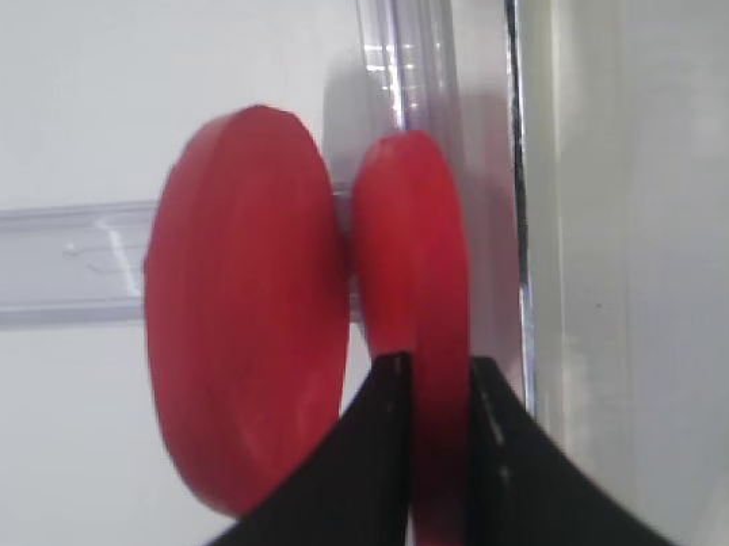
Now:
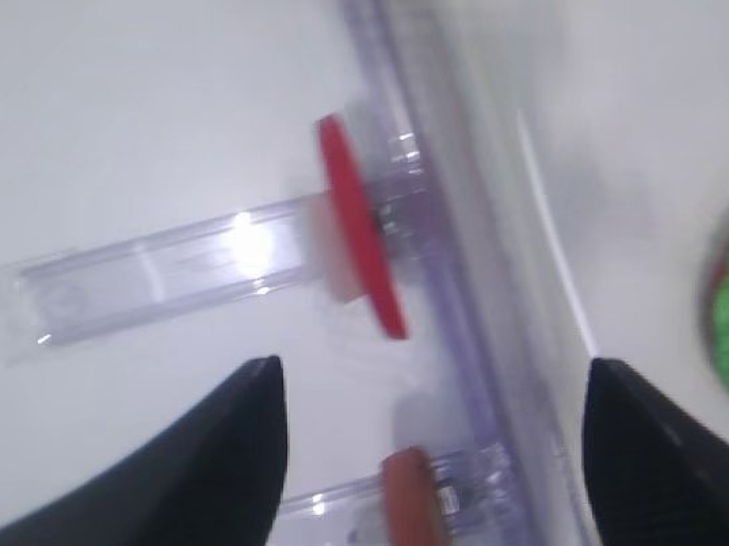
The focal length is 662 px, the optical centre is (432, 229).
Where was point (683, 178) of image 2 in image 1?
out of view
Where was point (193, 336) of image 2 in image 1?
[68, 356]
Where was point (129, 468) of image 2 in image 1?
on the gripper
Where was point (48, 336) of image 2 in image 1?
out of view
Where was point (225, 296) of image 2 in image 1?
[112, 314]
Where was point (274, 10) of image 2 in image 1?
out of view
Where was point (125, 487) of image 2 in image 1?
on the gripper
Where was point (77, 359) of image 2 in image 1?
out of view
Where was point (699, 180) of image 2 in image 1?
out of view
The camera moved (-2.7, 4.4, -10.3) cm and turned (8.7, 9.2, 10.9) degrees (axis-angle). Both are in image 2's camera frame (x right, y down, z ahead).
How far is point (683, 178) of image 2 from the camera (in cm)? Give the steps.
Match in image 1: out of view, so can't triangulate
Estimated depth ≈ 27.9 cm
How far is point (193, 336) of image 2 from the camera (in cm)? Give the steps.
Match in image 1: (68, 356)
Lens distortion: small
With the camera's turn undone = (68, 356) rotated by (-8.7, -9.2, -10.9) degrees = (-62, 576)
Shift in x = -62 - 193 = -255 px
Pixels from centre = -62 - 432 = -494 px
Depth = (focal length · move right - pixels from centre · move ahead) / shift = (662 · (-2.7) - (-494) · (-10.3)) / (-255) = (-1787.4 - 5088.2) / (-255) = -6875.6 / (-255) = 27.0 cm
